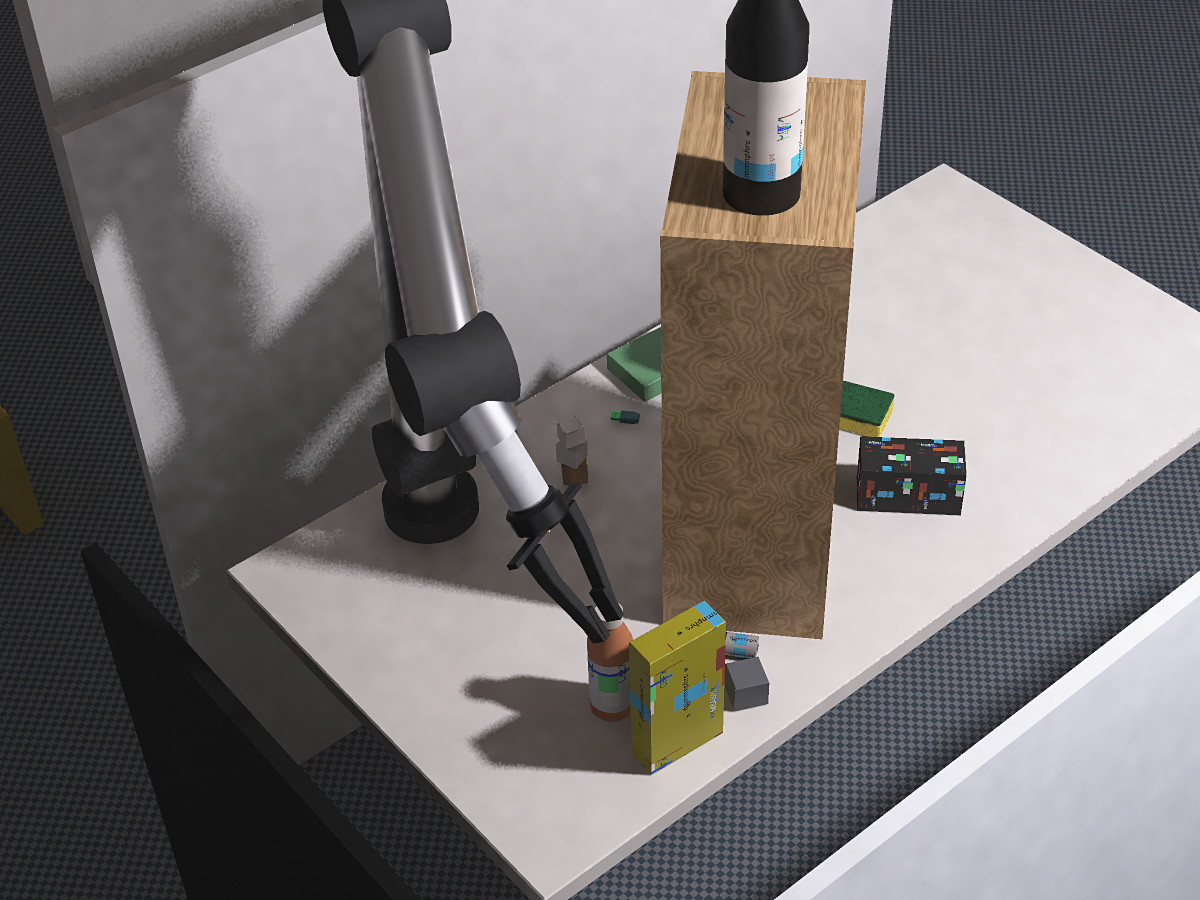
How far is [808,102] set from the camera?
6.578 ft

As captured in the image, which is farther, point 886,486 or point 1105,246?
point 1105,246

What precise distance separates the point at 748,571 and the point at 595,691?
217 millimetres

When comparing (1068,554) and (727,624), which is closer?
(727,624)

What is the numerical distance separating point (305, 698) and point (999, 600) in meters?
1.092

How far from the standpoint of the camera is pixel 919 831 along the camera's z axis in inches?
68.20

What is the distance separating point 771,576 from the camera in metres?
2.151

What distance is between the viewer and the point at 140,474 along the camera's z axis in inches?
130.32

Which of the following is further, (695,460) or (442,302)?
(695,460)

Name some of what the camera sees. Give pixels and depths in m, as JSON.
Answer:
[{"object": "bottle", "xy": [610, 672], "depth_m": 2.076}, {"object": "box", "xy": [911, 475], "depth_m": 2.309}]

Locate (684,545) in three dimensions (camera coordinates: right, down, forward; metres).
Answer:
(0.093, 0.105, 2.136)

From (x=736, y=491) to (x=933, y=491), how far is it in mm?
361

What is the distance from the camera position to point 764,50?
1.740 meters

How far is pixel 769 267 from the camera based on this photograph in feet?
6.085

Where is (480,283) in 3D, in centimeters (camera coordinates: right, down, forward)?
(-15.7, -21.9, 255.4)

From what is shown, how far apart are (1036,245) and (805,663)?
33.37 inches

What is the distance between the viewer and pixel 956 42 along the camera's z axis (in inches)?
166.44

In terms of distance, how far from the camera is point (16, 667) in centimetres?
300.4
